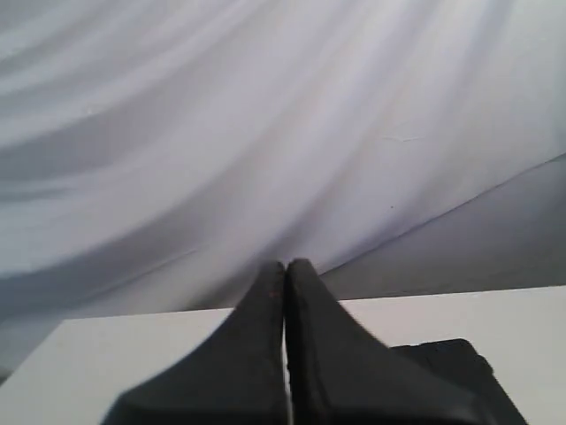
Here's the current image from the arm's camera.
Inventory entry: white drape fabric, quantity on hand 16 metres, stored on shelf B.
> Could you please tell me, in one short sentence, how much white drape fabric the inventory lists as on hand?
The inventory lists 16 metres of white drape fabric on hand.
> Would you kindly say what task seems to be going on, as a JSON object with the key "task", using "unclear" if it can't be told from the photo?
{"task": "unclear"}
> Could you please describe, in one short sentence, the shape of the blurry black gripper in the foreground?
It is wide at the bottom and tapers to a narrow tip at the top.
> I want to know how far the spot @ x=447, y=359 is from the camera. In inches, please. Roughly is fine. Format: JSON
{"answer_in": 21}
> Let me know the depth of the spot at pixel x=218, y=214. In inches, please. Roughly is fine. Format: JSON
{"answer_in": 39}
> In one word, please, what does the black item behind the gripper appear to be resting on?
Table
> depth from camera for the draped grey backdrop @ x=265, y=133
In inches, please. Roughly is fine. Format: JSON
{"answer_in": 36}
